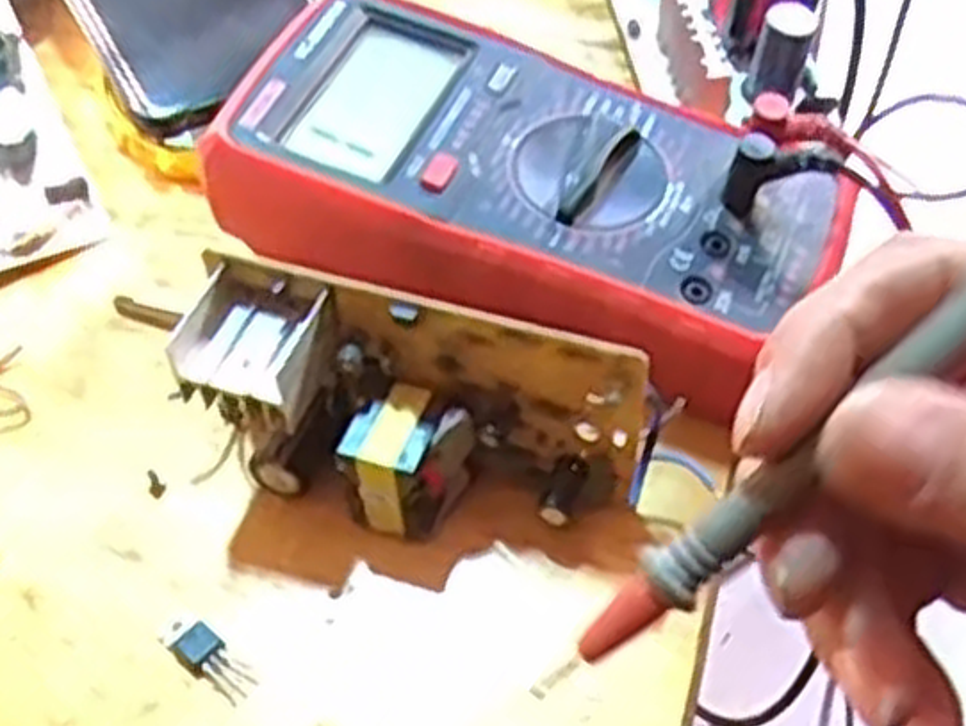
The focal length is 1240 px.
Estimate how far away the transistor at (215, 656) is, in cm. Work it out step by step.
Opposite edges: (173, 622), (247, 697)
Physical size ≈ 2.7 cm
Size in the image = √((247 − 173)² + (697 − 622)²) = 105 px
Depth = focal length × physical size ÷ size in the image = 1240 × 2.7 ÷ 105 = 31.9 cm
